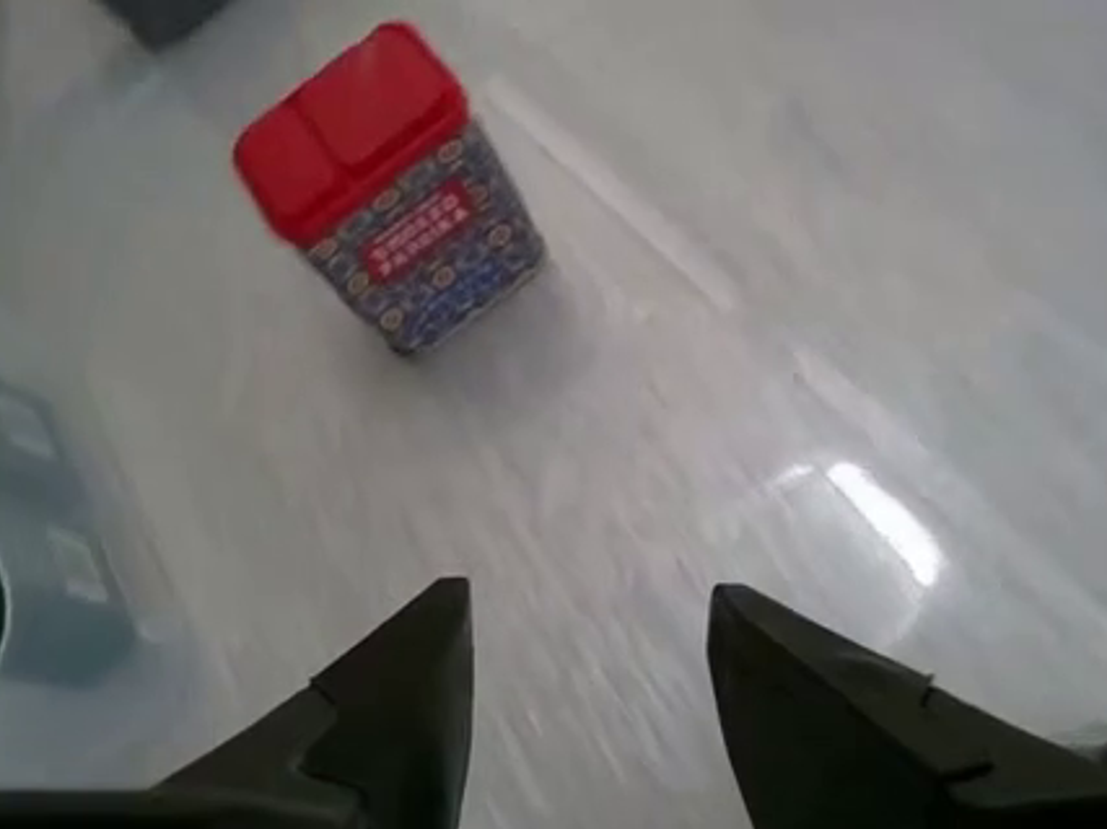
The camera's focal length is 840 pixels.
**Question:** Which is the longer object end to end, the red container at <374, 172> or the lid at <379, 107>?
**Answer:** The red container.

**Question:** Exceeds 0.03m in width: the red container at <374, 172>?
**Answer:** Yes.

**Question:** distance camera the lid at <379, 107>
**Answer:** 0.227m.

